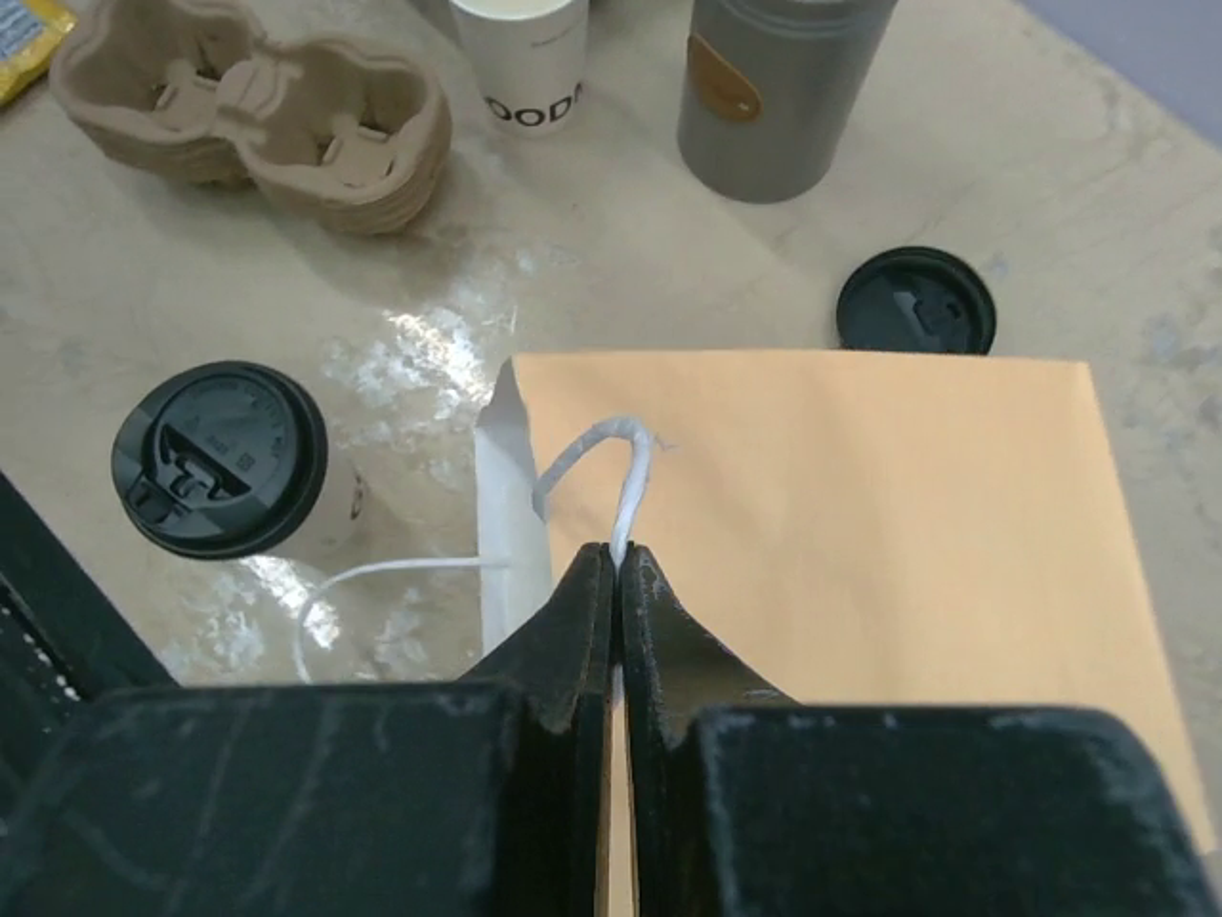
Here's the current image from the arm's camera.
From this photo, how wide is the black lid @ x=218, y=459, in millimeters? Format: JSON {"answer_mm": 86}
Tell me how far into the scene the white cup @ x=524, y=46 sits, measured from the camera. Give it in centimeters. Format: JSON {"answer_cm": 40.7}
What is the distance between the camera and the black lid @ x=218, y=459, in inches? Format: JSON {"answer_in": 12.5}
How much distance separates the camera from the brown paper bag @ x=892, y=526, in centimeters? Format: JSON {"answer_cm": 28.1}
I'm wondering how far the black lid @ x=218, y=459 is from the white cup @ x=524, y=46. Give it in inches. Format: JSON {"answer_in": 10.6}
